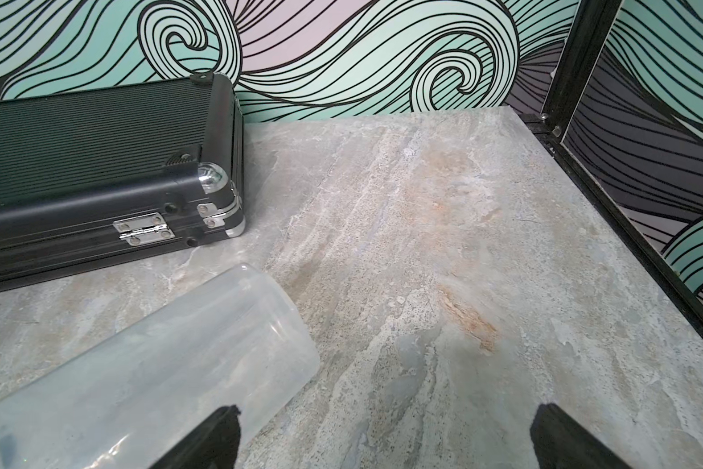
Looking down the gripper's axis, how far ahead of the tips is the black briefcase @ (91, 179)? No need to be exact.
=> about 15 centimeters
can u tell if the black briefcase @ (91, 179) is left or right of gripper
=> left
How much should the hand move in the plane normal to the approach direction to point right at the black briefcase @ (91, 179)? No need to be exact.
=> left by 21 centimeters and up by 3 centimeters
